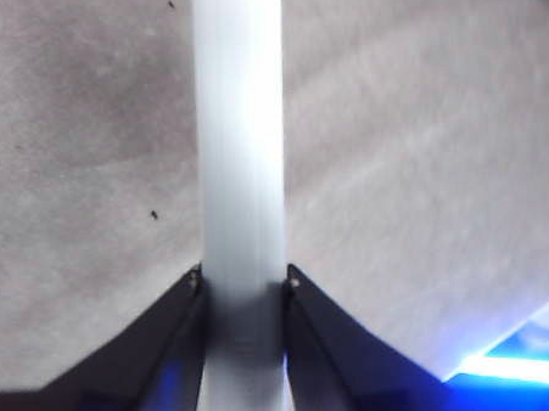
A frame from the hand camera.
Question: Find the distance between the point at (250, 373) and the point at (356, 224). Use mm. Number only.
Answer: 197

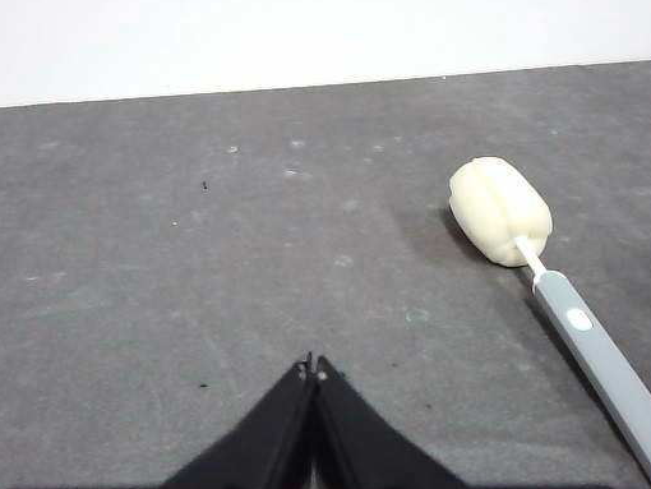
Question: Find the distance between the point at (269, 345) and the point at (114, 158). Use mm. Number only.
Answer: 320

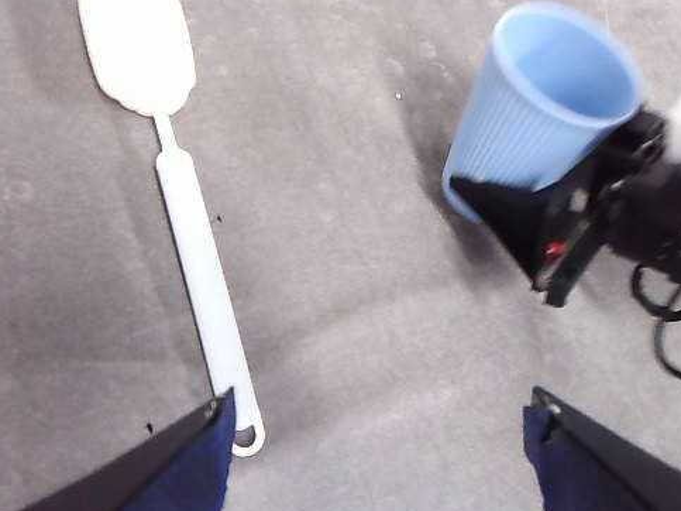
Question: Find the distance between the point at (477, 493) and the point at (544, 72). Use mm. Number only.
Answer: 241

